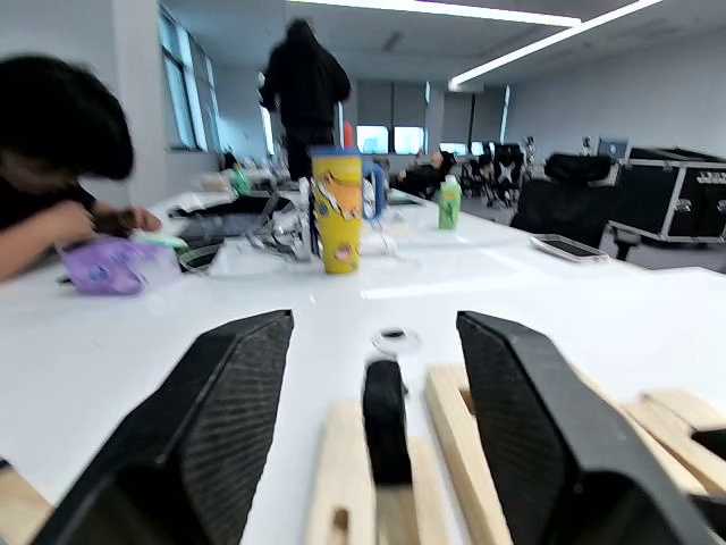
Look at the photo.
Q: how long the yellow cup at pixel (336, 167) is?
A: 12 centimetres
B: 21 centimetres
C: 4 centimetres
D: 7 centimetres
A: B: 21 centimetres
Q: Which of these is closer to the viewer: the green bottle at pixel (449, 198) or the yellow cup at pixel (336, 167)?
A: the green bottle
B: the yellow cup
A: B: the yellow cup
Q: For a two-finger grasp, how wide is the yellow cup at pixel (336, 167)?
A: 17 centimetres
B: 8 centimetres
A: B: 8 centimetres
